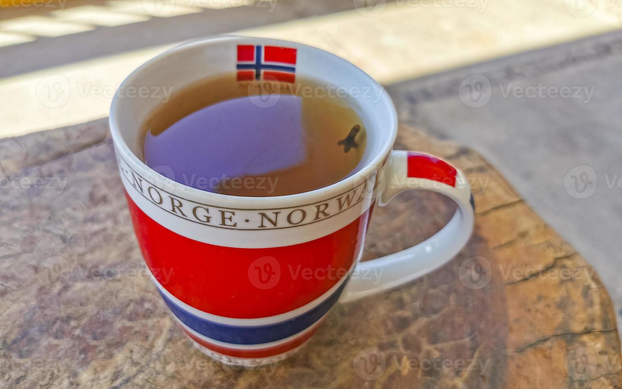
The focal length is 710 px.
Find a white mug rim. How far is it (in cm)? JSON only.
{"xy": [248, 199], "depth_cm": 20.2}
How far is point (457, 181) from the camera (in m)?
0.244
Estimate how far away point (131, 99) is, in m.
0.237
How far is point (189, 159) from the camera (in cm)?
24.3
